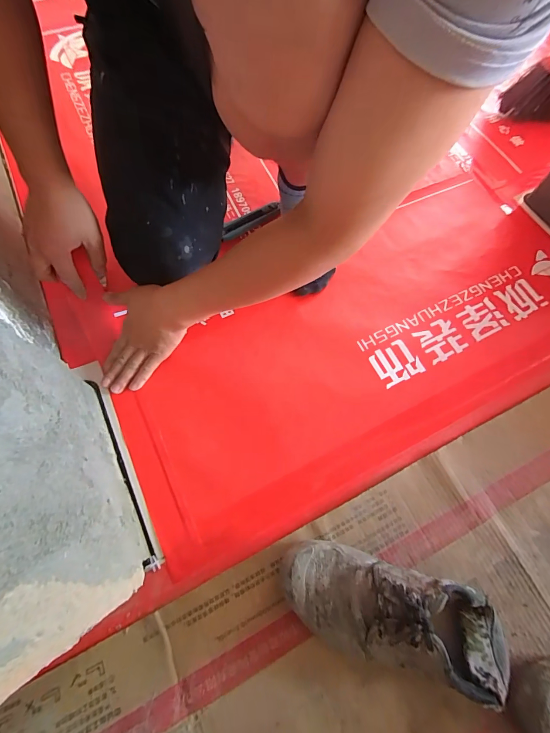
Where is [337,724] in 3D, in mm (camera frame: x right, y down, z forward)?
(68, 389, 353)

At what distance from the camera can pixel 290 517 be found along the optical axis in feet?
1.389

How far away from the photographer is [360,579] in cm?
35.6

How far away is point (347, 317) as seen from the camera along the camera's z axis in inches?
21.52

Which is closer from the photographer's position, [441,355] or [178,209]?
[178,209]

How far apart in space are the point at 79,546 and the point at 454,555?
0.426 metres

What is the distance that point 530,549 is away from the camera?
420 mm

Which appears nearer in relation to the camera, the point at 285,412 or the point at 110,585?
the point at 110,585

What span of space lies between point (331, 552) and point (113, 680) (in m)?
0.274

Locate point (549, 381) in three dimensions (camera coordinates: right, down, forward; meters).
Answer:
(0.445, 0.024, 0.526)

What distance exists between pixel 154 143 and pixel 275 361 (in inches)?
12.68

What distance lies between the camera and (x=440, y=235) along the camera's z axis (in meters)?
0.630

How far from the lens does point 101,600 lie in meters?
0.268

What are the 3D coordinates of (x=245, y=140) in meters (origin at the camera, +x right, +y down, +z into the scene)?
(-0.028, -0.211, 0.302)

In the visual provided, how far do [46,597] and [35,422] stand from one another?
0.477ft

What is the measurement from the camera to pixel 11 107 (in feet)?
1.114

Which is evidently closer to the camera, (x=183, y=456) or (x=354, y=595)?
(x=354, y=595)

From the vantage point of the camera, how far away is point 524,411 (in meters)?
0.494

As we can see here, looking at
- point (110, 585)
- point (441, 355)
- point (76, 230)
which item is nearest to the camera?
point (110, 585)

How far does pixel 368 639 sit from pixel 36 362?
0.451m

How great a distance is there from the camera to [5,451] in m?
0.236

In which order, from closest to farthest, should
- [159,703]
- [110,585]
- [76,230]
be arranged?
[110,585], [159,703], [76,230]

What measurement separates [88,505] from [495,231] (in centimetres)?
80.7
